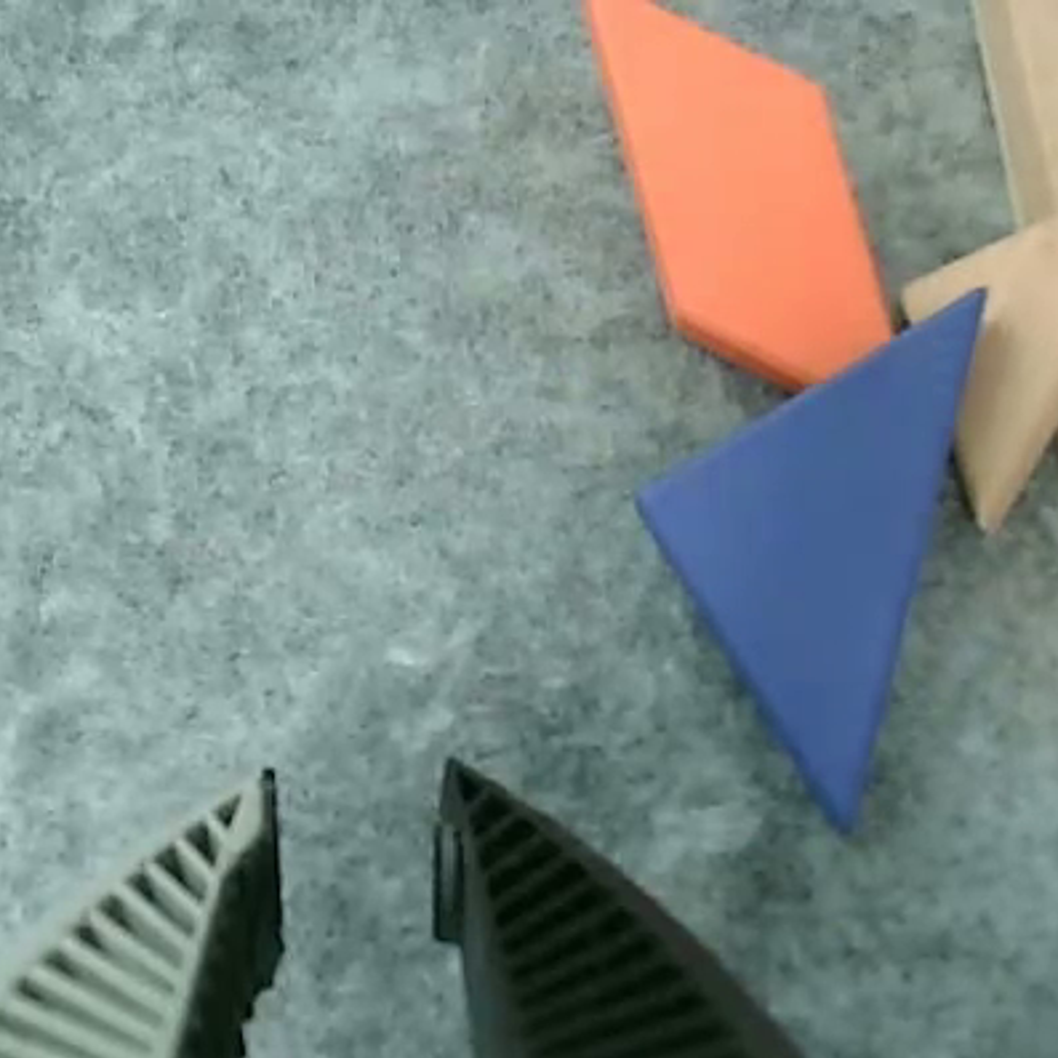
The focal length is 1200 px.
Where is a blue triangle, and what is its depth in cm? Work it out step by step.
Pixel: (790, 531)
Endpoints: (647, 490), (920, 562)
Size in pixels = sqrt((920 - 647)^2 + (562 - 490)^2) = 282 px
True size: about 3.3 cm
Distance from the camera = focal length * true size / size in pixels = 1200 * 3.3 / 282 = 14.0 cm
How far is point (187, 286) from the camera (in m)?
0.168
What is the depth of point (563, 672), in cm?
15.4
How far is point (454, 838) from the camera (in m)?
0.120
